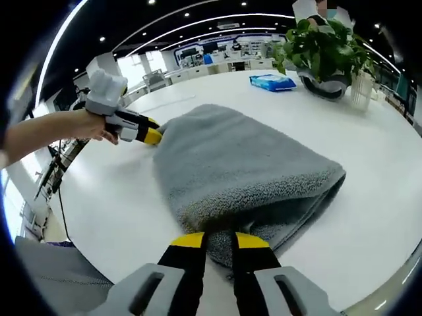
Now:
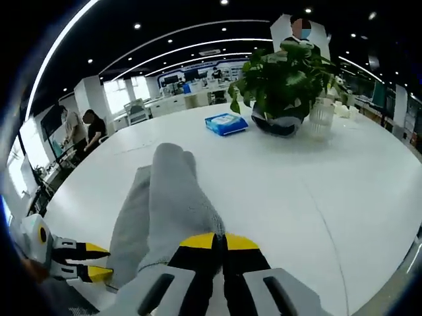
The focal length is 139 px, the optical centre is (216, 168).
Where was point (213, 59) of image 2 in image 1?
[232, 33]
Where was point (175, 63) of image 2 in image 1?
[191, 37]
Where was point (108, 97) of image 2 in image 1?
[123, 73]
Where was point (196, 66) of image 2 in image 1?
[214, 39]
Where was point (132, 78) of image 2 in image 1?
[147, 53]
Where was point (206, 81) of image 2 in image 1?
[226, 54]
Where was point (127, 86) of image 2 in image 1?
[142, 61]
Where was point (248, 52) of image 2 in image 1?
[269, 27]
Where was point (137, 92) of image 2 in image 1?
[153, 66]
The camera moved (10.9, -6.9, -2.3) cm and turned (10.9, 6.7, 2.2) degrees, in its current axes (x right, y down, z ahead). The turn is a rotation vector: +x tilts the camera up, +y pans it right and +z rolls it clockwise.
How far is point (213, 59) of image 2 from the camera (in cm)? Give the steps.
In image 1: (232, 33)
Lens distortion: too large to triangulate
Estimated depth: about 489.8 cm
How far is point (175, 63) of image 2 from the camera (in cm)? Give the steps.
In image 1: (191, 37)
Lens distortion: too large to triangulate
Estimated depth: about 475.6 cm
